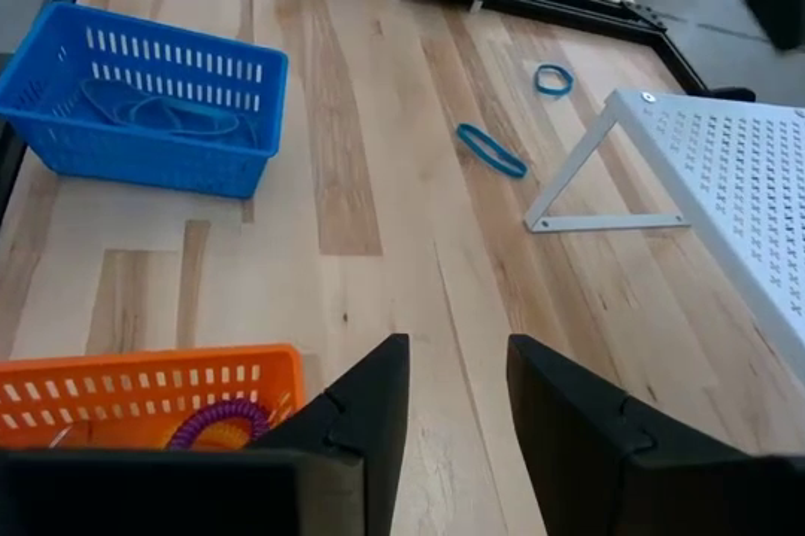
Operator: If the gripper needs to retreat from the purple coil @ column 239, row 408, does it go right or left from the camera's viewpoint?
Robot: right
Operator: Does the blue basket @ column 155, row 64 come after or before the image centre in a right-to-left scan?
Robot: after
